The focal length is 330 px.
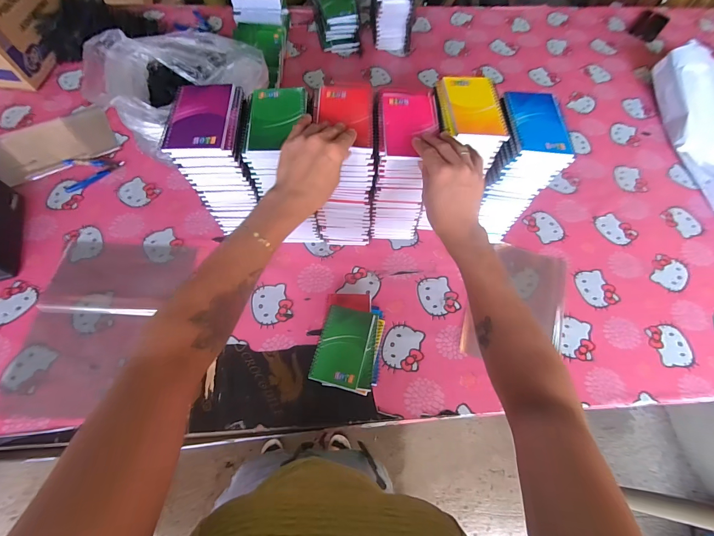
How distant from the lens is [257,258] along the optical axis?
367 millimetres

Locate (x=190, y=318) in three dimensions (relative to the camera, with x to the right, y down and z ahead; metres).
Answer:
(-0.159, 0.048, 0.311)

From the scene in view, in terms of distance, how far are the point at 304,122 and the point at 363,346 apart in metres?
0.353

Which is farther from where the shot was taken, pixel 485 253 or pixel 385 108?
pixel 385 108

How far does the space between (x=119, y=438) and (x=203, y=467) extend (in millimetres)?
1314

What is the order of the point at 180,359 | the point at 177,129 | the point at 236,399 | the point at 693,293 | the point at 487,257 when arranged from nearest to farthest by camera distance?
1. the point at 180,359
2. the point at 487,257
3. the point at 177,129
4. the point at 236,399
5. the point at 693,293

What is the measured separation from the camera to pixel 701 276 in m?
0.688

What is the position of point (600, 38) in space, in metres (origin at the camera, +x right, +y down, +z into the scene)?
(0.767, -0.724, 1.075)

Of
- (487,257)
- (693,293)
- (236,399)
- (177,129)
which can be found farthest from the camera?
(693,293)

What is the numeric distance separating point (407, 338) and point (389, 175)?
0.289 m

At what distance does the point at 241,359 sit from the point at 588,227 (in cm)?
77.1

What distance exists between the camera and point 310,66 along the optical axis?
3.146 feet

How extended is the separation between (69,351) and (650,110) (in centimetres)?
147.7

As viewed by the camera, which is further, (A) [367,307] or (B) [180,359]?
(A) [367,307]

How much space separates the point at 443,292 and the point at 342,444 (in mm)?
948

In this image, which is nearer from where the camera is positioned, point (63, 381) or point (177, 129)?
point (177, 129)

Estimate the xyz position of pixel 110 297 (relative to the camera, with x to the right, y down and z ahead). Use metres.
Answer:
(-0.465, 0.057, 0.614)

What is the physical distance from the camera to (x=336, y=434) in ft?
4.283

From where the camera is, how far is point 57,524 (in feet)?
0.605

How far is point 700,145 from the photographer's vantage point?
82.8 centimetres

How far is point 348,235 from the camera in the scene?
65.2 cm

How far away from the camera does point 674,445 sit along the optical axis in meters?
1.411

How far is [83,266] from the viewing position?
0.643 metres
